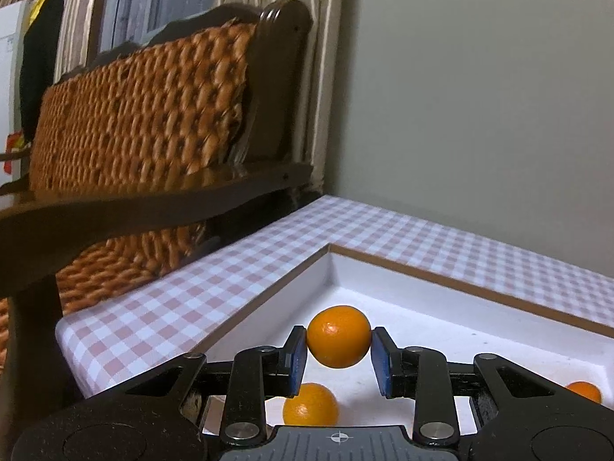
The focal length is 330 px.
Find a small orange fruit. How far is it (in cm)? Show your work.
Pixel: (338, 337)
Edges: (338, 305), (338, 368)
Size in the image = 368 − 305 = 63 px
True size ≈ 2.8 cm
Depth = focal length × true size / size in the image = 330 × 2.8 / 63 = 14.7 cm
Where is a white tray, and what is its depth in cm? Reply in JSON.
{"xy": [462, 319], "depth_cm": 29.7}
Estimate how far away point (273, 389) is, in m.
0.10
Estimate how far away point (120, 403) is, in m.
0.06
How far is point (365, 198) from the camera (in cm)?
67.2
